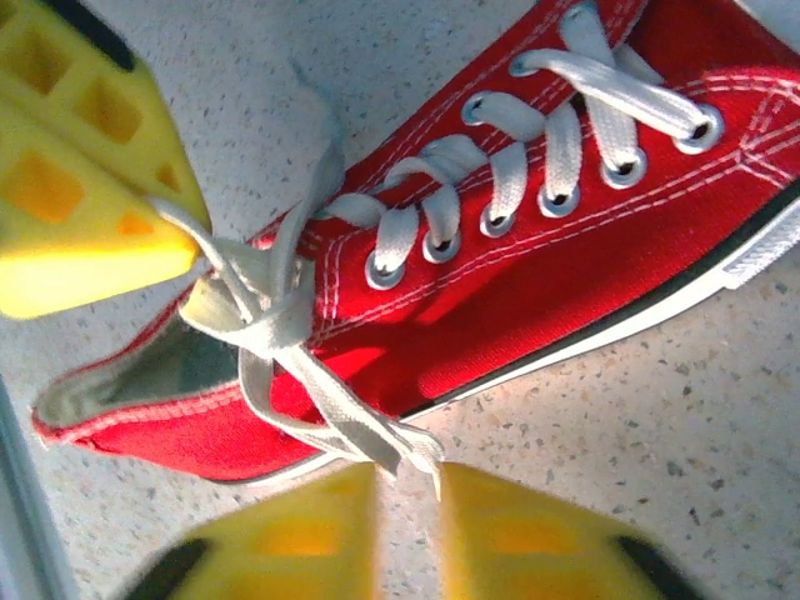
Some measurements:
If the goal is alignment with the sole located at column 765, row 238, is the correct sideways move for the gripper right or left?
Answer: Right
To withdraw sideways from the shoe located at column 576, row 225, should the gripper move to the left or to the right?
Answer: Left
